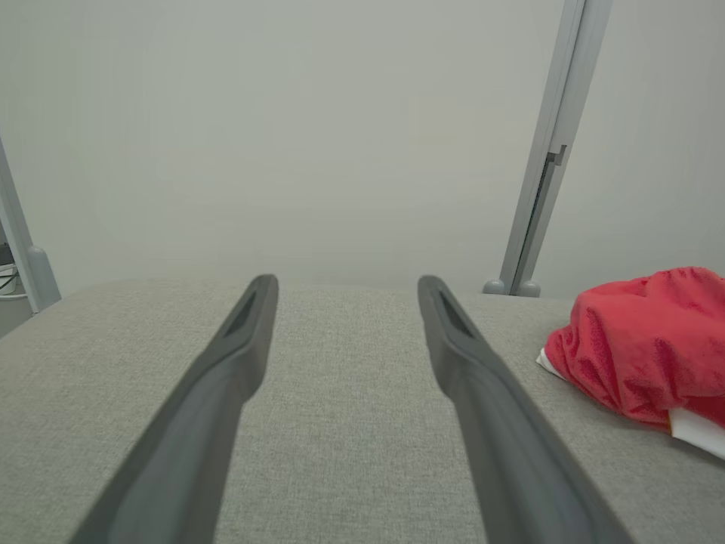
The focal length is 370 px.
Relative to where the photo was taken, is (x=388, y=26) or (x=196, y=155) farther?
(x=196, y=155)

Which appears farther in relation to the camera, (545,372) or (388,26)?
(388,26)

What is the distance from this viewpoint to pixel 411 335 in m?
0.344

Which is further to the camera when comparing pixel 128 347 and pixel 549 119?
pixel 549 119

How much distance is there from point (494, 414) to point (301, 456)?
0.195 m

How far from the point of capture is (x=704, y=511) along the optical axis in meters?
0.207

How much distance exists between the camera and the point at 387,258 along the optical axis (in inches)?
28.72

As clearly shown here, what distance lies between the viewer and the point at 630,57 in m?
0.549

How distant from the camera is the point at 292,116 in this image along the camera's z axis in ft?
2.020

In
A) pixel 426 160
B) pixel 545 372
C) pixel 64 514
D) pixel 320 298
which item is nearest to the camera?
pixel 64 514

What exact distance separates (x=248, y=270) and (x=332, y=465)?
0.584m

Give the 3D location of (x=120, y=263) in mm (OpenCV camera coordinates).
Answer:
(-512, -18, 769)

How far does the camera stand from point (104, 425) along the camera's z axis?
24.8 centimetres

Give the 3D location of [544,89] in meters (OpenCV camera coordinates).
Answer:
(0.292, -0.292, 0.577)

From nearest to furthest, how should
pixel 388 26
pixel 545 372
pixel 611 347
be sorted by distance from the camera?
pixel 611 347 < pixel 545 372 < pixel 388 26

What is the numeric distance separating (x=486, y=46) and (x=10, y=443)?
0.703 metres

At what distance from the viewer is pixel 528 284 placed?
73.2 centimetres

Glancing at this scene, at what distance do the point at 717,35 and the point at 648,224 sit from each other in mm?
310

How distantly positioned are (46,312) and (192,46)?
0.452 metres

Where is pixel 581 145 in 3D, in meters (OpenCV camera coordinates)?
(0.372, -0.214, 0.614)

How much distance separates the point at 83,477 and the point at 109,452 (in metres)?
0.018

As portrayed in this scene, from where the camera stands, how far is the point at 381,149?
63.4 centimetres

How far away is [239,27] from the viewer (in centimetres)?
55.8
